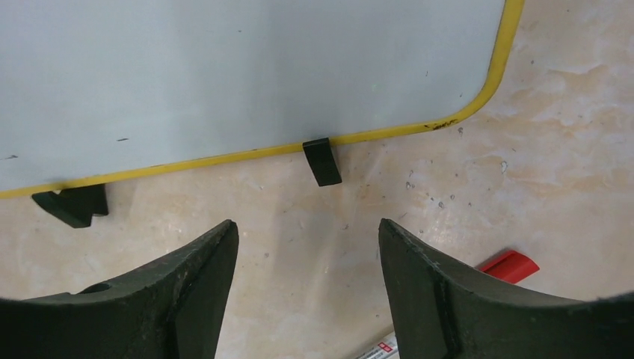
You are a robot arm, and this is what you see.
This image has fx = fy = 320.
Distance of point column 392, row 211 from camera < 10 cm? Return JSON.
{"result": false}
How far does the camera sit from point column 224, row 180, in cm? Return JSON.
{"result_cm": 19.8}
Which is further into the scene, point column 144, row 327 or point column 74, row 122? Return JSON.
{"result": "point column 74, row 122"}
Work out how far point column 266, row 287 is from point column 392, row 211. [cm] Return JSON.
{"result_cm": 8.8}
Estimate the true distance between point column 74, row 122 and point column 305, row 63. [cm] Return JSON.
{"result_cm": 11.4}
Please tell me the depth of point column 173, row 106 as seen from the camera. [cm] Return JSON.
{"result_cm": 13.9}
what is distance of point column 266, row 287 to the camera
[cm] Return JSON.
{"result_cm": 19.4}
Quick check: how far is point column 144, row 327 from point column 173, row 106, in cm? Return JSON.
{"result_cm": 10.0}
